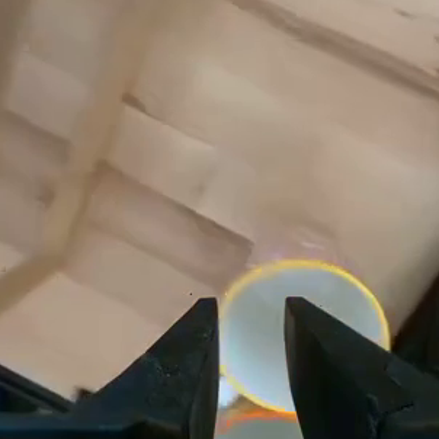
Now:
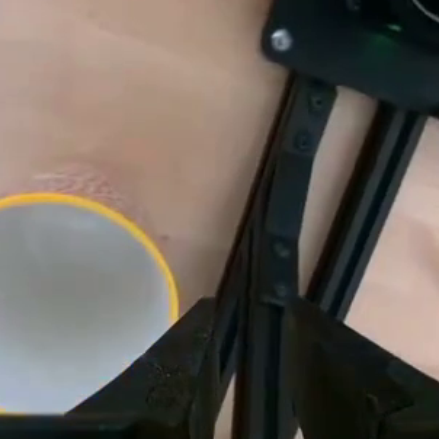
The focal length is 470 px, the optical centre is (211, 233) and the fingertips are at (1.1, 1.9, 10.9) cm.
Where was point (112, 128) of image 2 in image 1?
[338, 206]
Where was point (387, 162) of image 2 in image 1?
out of view
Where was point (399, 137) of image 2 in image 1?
out of view
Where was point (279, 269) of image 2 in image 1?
out of view
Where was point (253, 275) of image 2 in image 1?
[430, 348]
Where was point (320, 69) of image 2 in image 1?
out of view
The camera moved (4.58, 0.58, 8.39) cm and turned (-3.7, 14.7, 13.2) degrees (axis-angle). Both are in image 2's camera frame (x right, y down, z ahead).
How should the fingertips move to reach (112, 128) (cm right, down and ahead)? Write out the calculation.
Same point in image 1: (338, 206)
Lens distortion: small
Corrected for the turn = (338, 206) rotated by (3.7, -14.7, -13.2) degrees = (203, 163)
Parallax in x = 203 − 112 = 91 px
Pixels from centre = 203 − 211 = -8 px
Depth = (focal length × move right − pixels from centre × move ahead) ÷ parallax = (470 × 4.58 − (-8) × 8.39) ÷ 91 = (2152.6 − (-67.12)) ÷ 91 = 2219.72 ÷ 91 = 24.4 cm
Right of the camera = (x − centre x) × depth ÷ focal length = (112 − 211) × 24.4 ÷ 470 = -5.1 cm
Down from the camera = (y − centre y) × depth ÷ focal length = (128 − 233) × 24.4 ÷ 470 = -5.5 cm
Offset = (right, down, depth) − fingertips = (-5.1, -5.5, 24.4) − (1.1, 1.9, 10.9) = (-6.2, -7.4, 13.5) cm
Would closing now pinch that exact spot? no
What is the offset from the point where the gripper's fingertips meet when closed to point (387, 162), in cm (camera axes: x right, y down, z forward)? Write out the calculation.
Same point in image 1: out of view, so can't triangulate
Estimated depth ≈ 25.5 cm
Right of the camera = (x − centre x) × depth ÷ focal length = (387 − 211) × 25.5 ÷ 470 = 9.5 cm
Down from the camera = (y − centre y) × depth ÷ focal length = (162 − 233) × 25.5 ÷ 470 = -3.9 cm
Offset = (right, down, depth) − fingertips = (9.5, -3.9, 25.5) − (1.1, 1.9, 10.9) = (8.4, -5.8, 14.6) cm
Would closing now pinch that exact spot? no
